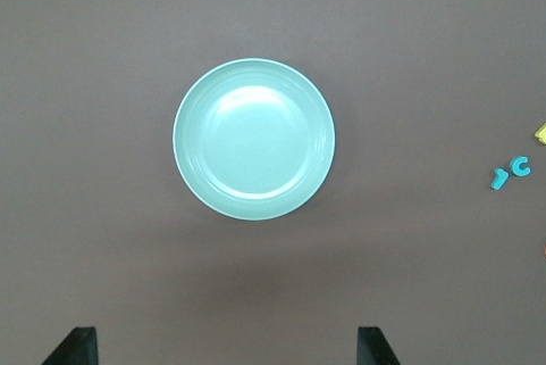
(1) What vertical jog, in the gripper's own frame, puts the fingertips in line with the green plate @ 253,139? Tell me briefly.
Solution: Target offset 66 millimeters up.
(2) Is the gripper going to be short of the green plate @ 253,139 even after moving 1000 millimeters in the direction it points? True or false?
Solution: False.
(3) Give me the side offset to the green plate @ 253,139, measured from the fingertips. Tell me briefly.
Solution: Just about 6 millimeters to the right.
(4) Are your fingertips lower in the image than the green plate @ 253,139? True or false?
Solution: True.
